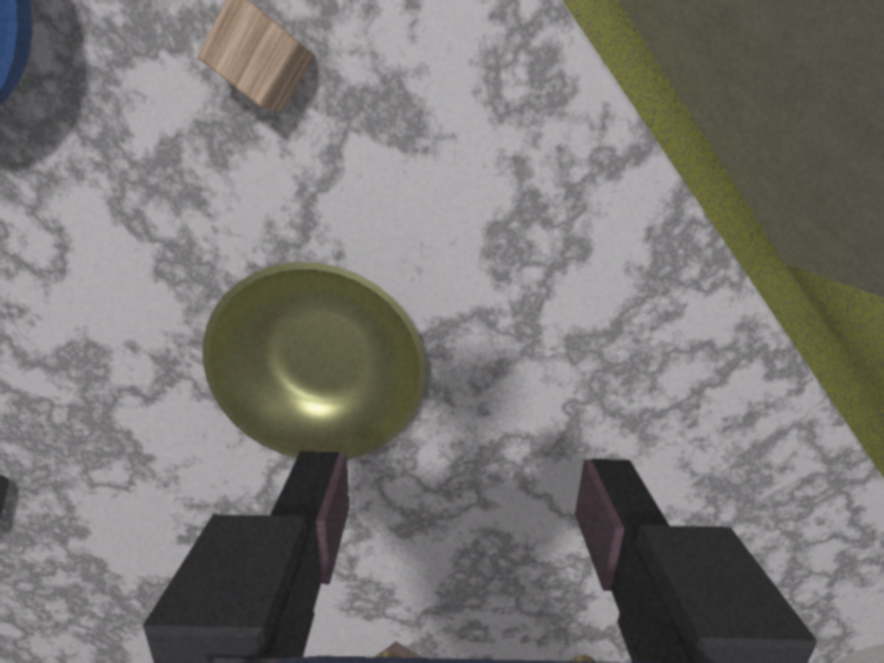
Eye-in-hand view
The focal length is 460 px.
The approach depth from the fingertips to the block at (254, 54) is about 7 cm.
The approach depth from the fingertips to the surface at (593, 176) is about 9 cm.
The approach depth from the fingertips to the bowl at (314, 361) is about 9 cm.
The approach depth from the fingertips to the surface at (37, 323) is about 9 cm.
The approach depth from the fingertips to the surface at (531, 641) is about 10 cm.
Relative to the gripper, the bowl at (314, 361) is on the left.
